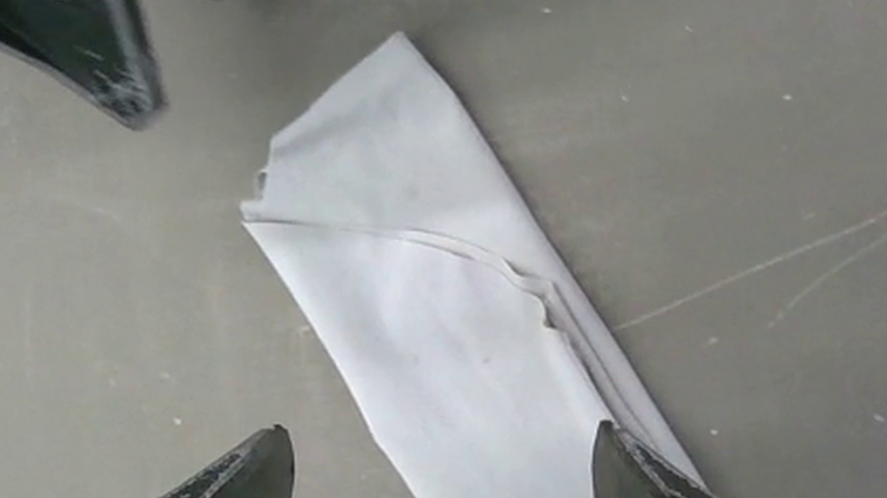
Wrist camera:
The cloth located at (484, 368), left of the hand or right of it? right
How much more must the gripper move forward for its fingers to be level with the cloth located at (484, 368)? roughly 8.4 centimetres
